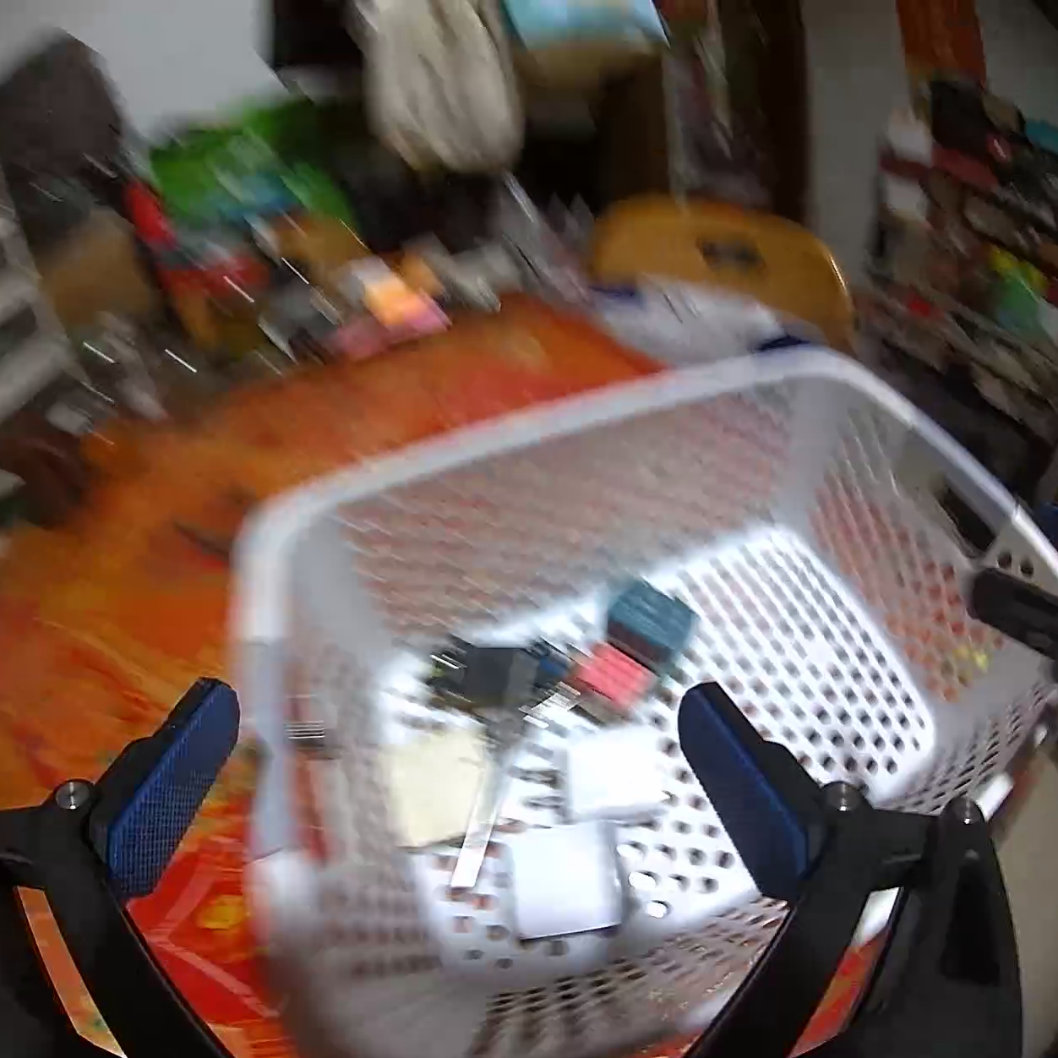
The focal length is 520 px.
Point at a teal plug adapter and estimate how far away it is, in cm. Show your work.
Position in the image: (651, 622)
Edges: (628, 656), (666, 594)
Size in pixels = √((666 - 628)² + (656 - 594)²) = 73 px
Actual size ≈ 3.3 cm
Distance = focal length × actual size / size in pixels = 520 × 3.3 / 73 = 23.5 cm
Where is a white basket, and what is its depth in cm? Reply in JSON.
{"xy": [269, 542], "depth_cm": 20.5}
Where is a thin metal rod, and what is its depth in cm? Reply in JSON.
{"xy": [482, 837], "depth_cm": 20.7}
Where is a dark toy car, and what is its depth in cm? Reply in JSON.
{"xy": [490, 673], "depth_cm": 25.4}
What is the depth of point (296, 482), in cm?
45.4
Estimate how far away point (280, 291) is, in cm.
61.5
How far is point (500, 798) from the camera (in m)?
0.209
